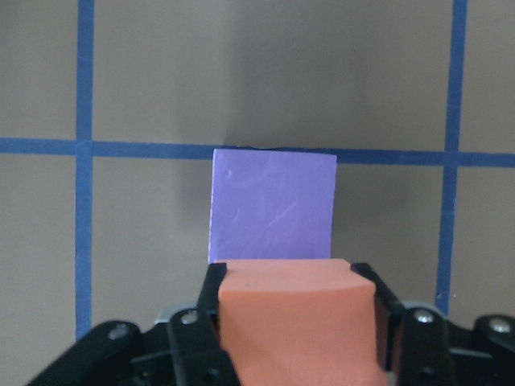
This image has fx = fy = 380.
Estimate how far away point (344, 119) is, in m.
0.25
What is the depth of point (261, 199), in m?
0.19
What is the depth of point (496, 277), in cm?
26.1
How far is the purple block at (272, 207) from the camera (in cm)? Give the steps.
Real size ≈ 6.1 cm
Edge pixels: (210, 205), (333, 210)
Size in pixels = √((333 − 210)² + (210 − 205)²) = 123 px
Depth = focal length × real size / size in pixels = 380 × 6.1 / 123 = 18.8 cm
